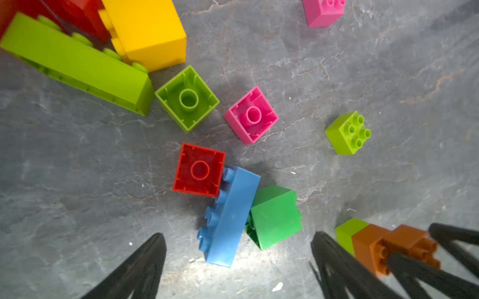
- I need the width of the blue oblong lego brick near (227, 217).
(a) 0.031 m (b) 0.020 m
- a
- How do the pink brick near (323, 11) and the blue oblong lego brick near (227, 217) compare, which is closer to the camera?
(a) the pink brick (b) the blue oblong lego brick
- b
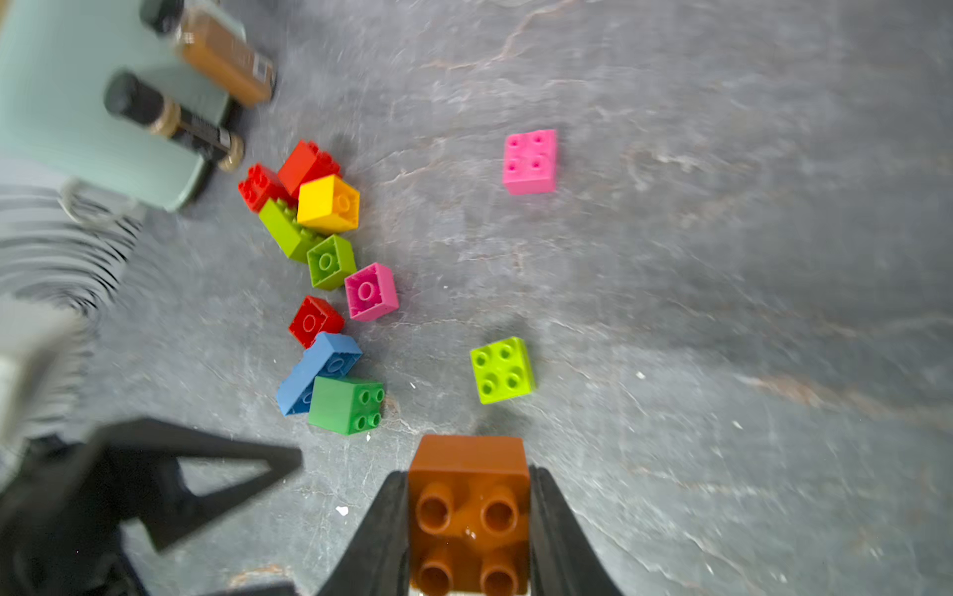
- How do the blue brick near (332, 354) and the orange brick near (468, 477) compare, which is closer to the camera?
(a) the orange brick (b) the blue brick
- a
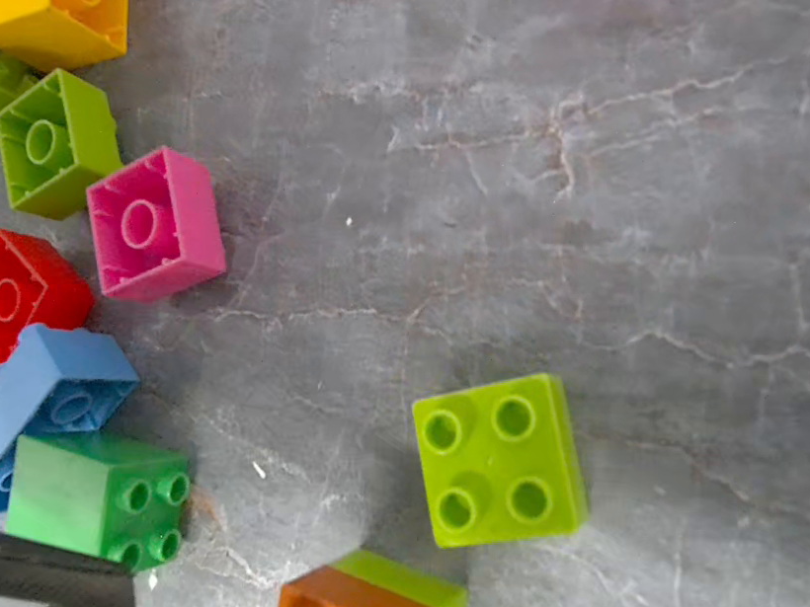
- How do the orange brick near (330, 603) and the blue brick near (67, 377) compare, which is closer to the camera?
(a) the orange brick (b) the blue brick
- a
